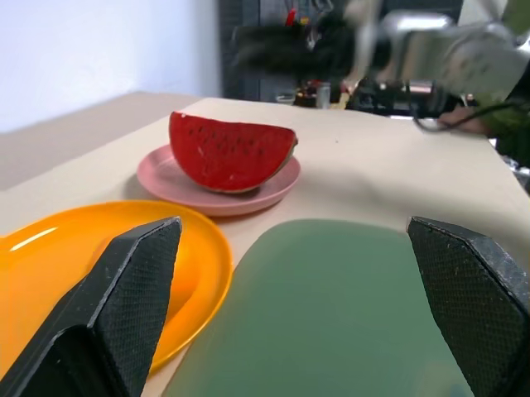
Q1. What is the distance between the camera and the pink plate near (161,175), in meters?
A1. I'd say 0.396 meters.

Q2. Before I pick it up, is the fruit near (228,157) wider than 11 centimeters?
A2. no

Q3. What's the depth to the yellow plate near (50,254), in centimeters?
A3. 27.0 centimeters, roughly.

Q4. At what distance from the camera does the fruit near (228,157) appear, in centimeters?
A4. It's about 36.2 centimeters away.

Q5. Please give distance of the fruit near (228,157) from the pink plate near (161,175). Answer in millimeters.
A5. They're about 94 millimeters apart.

